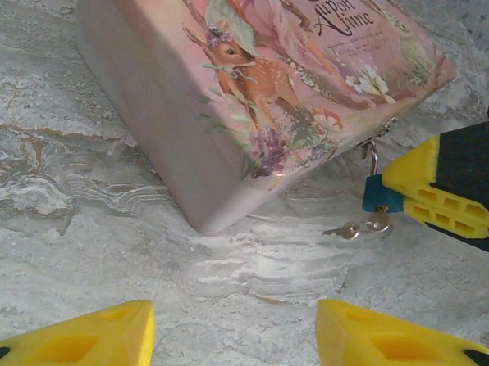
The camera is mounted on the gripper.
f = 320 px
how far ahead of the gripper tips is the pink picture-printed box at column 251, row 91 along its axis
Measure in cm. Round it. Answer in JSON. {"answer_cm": 9}
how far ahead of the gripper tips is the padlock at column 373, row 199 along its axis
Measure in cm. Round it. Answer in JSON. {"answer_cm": 12}
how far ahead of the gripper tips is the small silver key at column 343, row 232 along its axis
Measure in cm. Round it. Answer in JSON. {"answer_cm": 15}
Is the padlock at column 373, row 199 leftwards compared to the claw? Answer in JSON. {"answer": false}
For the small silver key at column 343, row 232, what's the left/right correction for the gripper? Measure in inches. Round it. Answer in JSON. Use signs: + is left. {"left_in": -3}
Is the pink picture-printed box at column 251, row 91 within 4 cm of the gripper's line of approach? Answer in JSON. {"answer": false}
